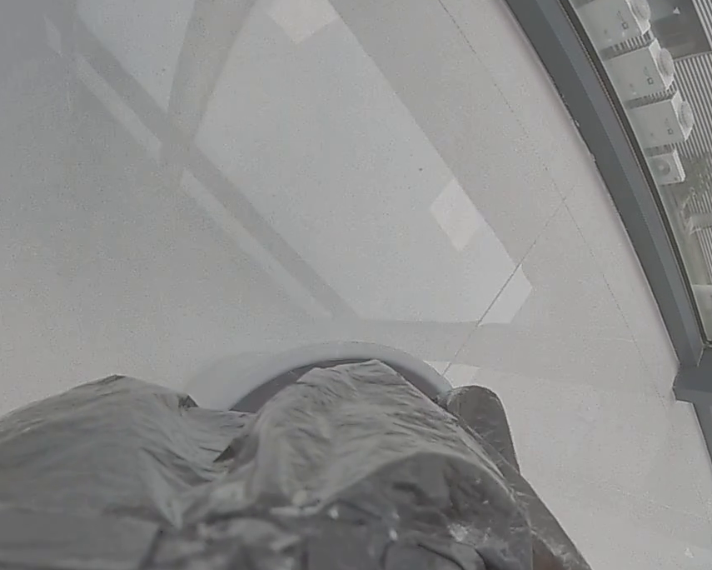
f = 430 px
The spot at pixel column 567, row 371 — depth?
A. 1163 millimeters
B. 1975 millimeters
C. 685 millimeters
C
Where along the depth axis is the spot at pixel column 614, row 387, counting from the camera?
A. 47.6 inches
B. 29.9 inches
B
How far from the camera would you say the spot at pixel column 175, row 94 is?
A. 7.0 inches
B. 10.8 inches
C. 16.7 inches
C
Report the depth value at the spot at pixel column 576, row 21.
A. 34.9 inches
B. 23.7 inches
B
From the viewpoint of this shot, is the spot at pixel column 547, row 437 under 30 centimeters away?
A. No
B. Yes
A
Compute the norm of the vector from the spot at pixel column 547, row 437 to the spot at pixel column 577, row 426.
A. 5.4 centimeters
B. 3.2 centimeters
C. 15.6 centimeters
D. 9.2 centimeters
D
